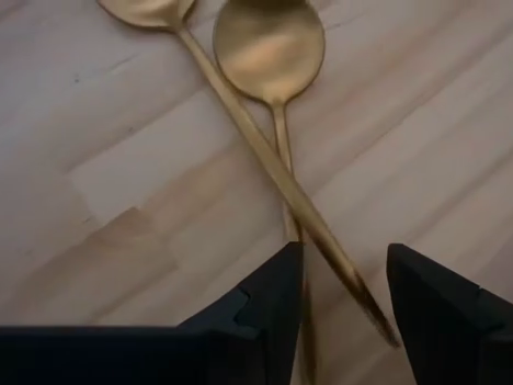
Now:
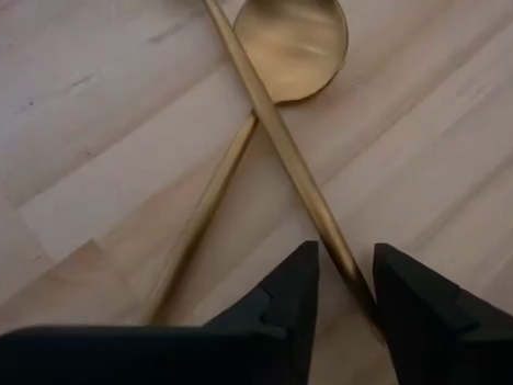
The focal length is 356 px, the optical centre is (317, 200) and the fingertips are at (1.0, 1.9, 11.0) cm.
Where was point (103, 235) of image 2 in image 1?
[143, 203]
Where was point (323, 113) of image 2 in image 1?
[335, 108]
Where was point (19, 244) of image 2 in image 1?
[69, 206]
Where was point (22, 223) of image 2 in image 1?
[71, 187]
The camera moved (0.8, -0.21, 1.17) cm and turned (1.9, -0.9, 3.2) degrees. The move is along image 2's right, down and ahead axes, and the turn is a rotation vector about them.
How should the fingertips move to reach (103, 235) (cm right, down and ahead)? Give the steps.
Same point in image 1: (143, 203)
Lens distortion: small
With the camera's turn undone = (143, 203) rotated by (-1.9, 0.9, -3.2) degrees = (150, 224)
Parallax in x = 150 − 103 = 47 px
Pixels from centre = 150 − 317 = -167 px
Depth = (focal length × move right − pixels from centre × move ahead) / parallax = (356 × 0.8 − (-167) × 1.17) / 47 = (284.8 − (-195.39)) / 47 = 480.19 / 47 = 10.2 cm
Right of the camera = (x − centre x) × depth / focal length = (103 − 317) × 10.2 / 356 = -6.1 cm
Down from the camera = (y − centre y) × depth / focal length = (235 − 200) × 10.2 / 356 = 1.0 cm
From the fingertips = (right, down, depth) − fingertips = (-6.1, 1.0, 10.2) − (1.0, 1.9, 11.0) = (-7.1, -0.9, -0.8) cm
Between the fingers? no
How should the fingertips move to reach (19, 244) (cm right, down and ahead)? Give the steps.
Same point in image 1: (69, 206)
Lens distortion: small
With the camera's turn undone = (69, 206) rotated by (-1.9, 0.9, -3.2) degrees = (78, 231)
Parallax in x = 78 − 19 = 59 px
Pixels from centre = 78 − 317 = -239 px
Depth = (focal length × move right − pixels from centre × move ahead) / parallax = (356 × 0.8 − (-239) × 1.17) / 59 = (284.8 − (-279.63)) / 59 = 564.43 / 59 = 9.6 cm
Right of the camera ≈ -8.2 cm
Down from the camera ≈ 1.2 cm
From the fingertips = (right, down, depth) − fingertips = (-8.2, 1.2, 9.6) − (1.0, 1.9, 11.0) = (-9.2, -0.7, -1.4) cm
Between the fingers? no
